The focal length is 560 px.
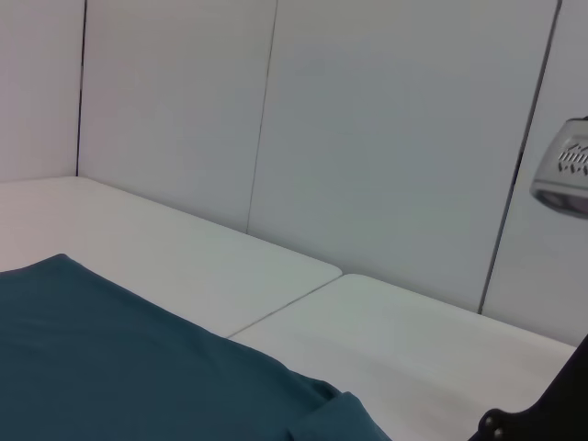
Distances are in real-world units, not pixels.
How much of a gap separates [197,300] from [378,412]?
255mm

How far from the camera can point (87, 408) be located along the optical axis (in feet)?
1.405

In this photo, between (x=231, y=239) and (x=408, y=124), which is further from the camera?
(x=231, y=239)

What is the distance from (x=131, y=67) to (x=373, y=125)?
46.7 centimetres

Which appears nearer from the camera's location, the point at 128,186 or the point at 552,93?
the point at 552,93

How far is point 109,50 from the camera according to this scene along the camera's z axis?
40.11 inches

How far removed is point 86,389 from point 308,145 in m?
0.518

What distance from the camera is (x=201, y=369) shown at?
0.499 meters

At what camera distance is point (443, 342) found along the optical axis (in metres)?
0.654

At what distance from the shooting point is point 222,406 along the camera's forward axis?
45.3cm

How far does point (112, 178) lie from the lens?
107.1 cm

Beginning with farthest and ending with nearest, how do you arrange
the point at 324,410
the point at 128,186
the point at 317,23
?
the point at 128,186, the point at 317,23, the point at 324,410

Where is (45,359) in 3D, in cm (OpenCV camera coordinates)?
(-20.7, 11.6, 48.2)

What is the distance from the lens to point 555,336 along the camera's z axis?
2.370 feet

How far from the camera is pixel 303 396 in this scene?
475mm

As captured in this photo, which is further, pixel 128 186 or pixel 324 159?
pixel 128 186

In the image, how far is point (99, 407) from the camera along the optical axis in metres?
0.432

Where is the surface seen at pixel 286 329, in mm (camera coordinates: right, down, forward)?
(-2, 116, 617)

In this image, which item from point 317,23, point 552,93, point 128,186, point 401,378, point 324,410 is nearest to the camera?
point 324,410

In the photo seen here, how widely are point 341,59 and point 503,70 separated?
22.3 centimetres

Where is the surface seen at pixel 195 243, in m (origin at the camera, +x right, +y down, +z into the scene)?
(-0.140, 0.029, 0.842)

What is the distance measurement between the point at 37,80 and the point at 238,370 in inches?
28.60

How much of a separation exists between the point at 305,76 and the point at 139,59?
0.330 m
